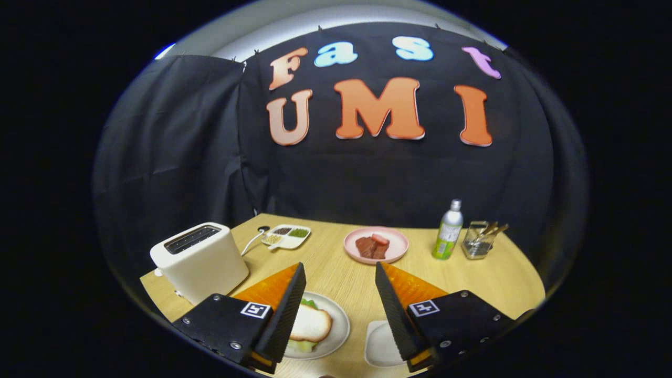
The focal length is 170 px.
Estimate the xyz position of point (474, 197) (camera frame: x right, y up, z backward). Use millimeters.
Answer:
(560, -6, -564)

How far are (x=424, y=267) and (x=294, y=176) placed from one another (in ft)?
2.526

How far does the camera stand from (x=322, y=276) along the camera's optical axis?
395mm

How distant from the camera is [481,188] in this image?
543 mm

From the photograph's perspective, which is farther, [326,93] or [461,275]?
[326,93]

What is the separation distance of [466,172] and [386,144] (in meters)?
0.365

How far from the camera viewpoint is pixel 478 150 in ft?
1.660

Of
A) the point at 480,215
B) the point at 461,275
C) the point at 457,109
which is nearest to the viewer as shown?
the point at 461,275

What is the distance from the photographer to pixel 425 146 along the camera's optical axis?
594 mm

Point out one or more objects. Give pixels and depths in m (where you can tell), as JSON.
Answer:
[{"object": "plate", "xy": [336, 325]}, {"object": "white tray", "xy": [379, 344]}, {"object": "toaster", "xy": [199, 260]}, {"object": "counter", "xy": [336, 273], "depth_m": 0.404}]

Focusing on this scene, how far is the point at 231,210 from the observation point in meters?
0.948

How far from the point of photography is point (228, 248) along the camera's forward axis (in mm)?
308

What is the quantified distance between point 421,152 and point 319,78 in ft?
2.069

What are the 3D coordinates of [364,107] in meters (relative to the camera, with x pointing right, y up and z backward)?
(0.101, 0.427, -0.633)

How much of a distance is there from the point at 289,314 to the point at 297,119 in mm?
892

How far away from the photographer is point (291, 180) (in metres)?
0.909

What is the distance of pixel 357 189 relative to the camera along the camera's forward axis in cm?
76.1

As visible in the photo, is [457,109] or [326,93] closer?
[457,109]
